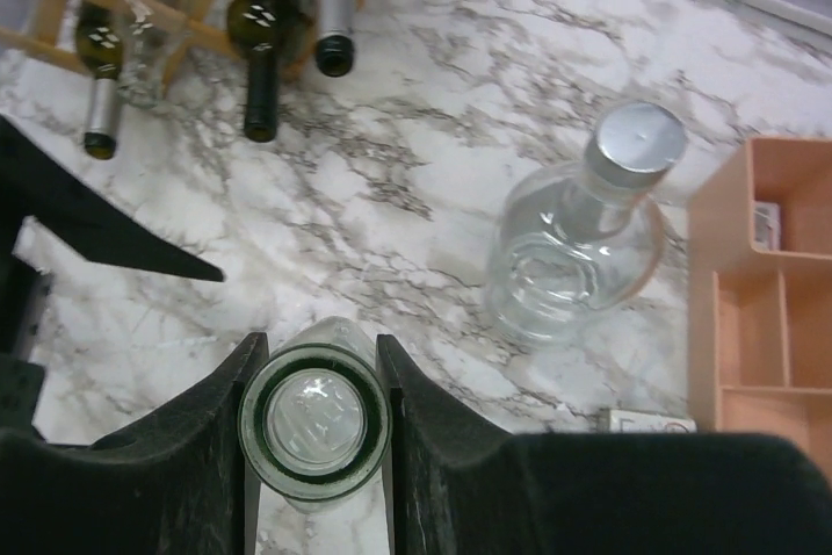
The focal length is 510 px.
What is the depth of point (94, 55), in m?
0.459
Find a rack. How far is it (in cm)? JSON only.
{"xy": [36, 41], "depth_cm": 47.2}
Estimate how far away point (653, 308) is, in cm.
39.5
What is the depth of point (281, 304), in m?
0.454
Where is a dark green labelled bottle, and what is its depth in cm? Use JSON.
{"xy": [98, 43], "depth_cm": 45.5}
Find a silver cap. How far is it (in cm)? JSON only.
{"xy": [634, 151], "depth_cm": 19.4}
